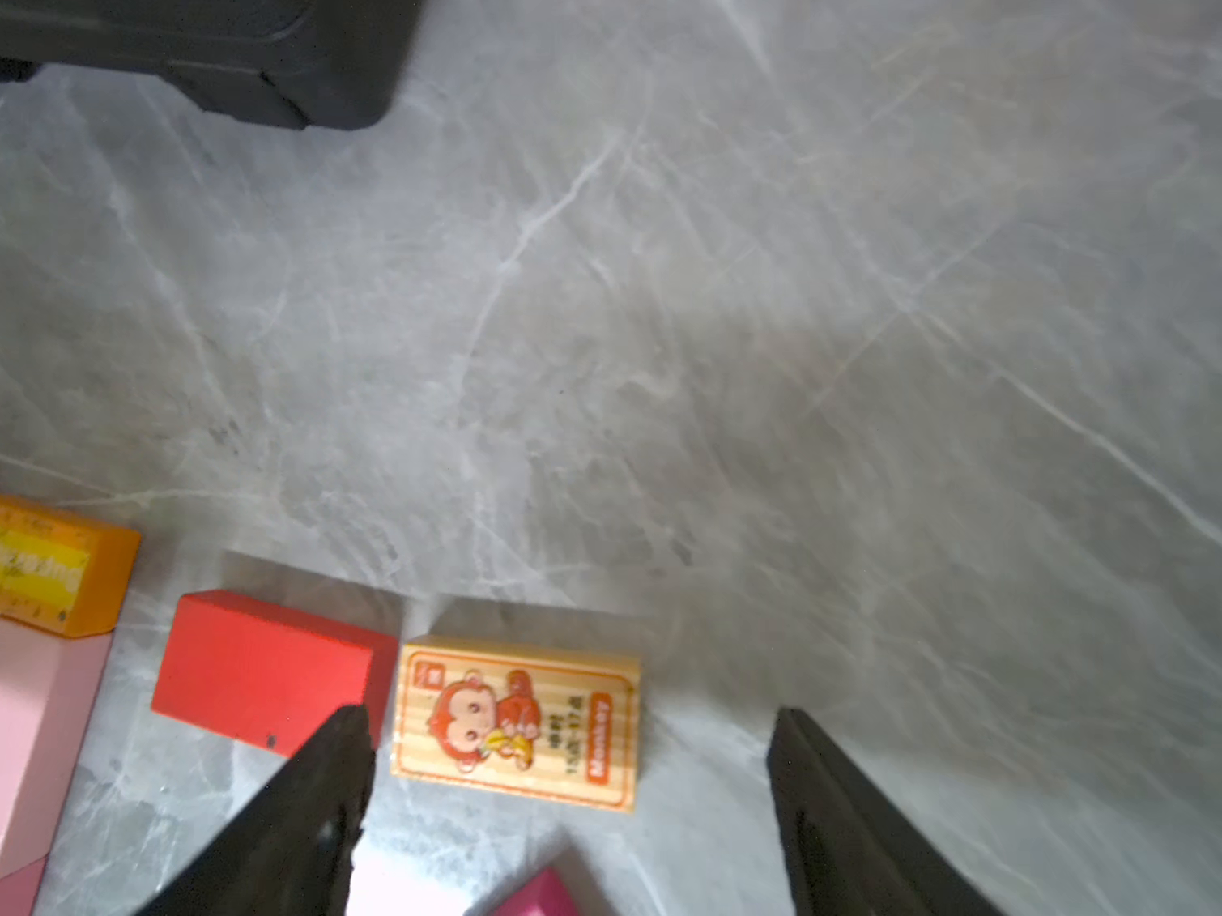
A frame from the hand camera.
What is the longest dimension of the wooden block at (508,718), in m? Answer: Around 0.060 metres
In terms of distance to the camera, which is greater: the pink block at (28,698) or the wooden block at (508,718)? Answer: The pink block
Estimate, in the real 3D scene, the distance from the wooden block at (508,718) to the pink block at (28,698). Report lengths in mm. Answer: Around 140 millimetres
